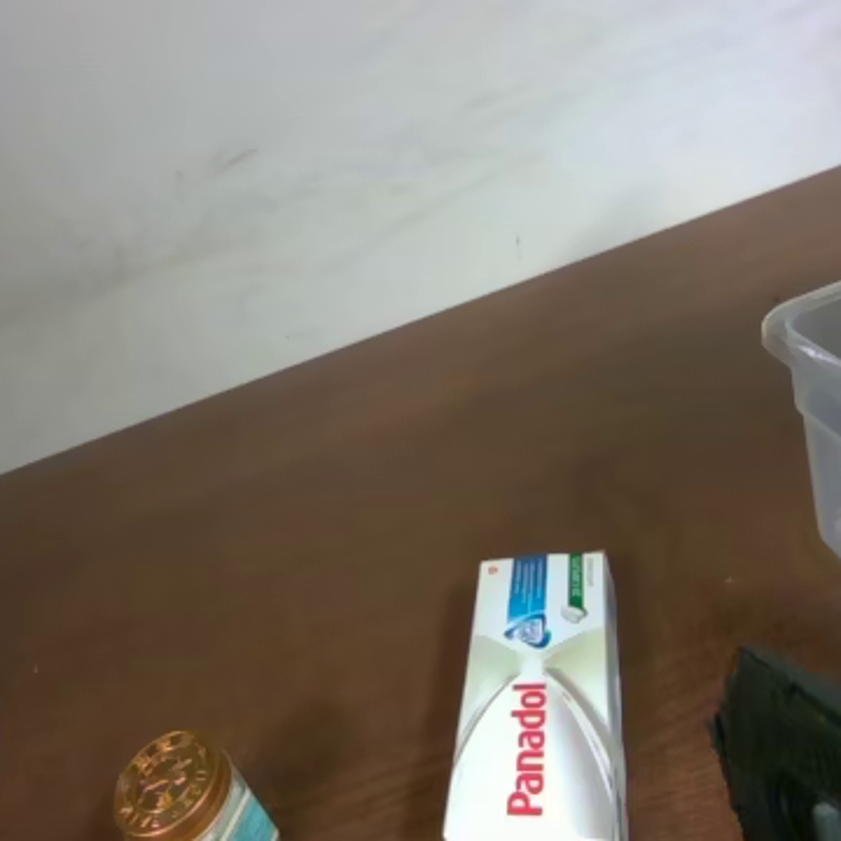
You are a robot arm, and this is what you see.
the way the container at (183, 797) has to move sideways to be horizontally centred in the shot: right.
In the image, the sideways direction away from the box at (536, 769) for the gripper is left.
